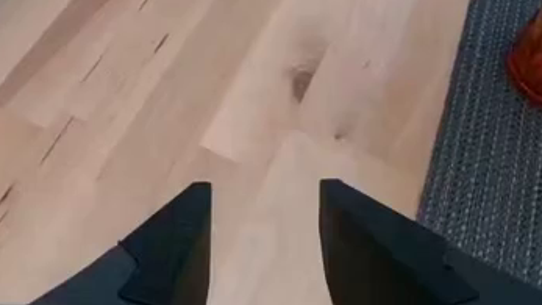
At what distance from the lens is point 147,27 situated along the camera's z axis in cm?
33.8

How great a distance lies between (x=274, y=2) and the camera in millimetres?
361

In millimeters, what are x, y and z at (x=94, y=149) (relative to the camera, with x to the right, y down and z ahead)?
(-106, -2, 294)

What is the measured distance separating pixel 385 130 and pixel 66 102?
20.0 centimetres

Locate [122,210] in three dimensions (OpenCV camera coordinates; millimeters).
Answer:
(-84, 32, 280)

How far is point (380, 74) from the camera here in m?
0.344

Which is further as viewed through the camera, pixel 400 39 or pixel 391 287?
pixel 400 39

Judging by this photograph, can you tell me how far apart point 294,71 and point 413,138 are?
0.086m

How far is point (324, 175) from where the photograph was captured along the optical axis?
0.305 m

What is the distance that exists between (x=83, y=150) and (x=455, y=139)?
0.748 ft

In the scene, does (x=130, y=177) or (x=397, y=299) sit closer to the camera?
(x=397, y=299)

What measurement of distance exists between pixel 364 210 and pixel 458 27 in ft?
1.044

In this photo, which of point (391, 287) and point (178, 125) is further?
point (178, 125)

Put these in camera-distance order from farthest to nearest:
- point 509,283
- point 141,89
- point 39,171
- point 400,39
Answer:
point 400,39 → point 141,89 → point 39,171 → point 509,283

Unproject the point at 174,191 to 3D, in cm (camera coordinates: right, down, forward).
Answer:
(-5.6, 2.2, 28.9)

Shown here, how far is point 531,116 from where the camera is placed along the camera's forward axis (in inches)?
13.46

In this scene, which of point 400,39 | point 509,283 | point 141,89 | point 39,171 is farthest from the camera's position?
point 400,39

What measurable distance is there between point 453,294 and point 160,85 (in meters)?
0.278

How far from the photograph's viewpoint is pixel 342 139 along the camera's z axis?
0.317 m

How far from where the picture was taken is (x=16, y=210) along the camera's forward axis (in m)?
0.272

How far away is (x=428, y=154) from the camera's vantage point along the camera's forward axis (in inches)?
12.63

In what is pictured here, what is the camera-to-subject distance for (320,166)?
0.308 meters

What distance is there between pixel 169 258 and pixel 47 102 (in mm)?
270
